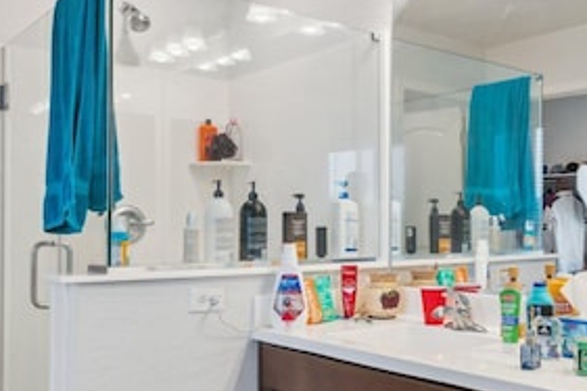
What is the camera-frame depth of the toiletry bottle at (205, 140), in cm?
287.3
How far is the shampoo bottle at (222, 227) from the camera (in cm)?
242.4
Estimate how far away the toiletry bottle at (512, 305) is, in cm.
178.9
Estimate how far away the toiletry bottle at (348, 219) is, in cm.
249.8
